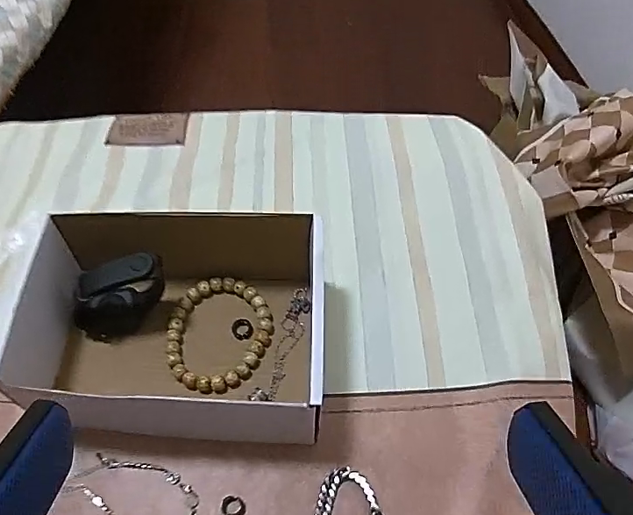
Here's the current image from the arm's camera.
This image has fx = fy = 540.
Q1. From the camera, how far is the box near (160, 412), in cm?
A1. approximately 26.7 centimeters

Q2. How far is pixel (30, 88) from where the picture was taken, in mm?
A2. approximately 1234 millimeters

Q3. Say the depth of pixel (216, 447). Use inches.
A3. approximately 12.0 inches

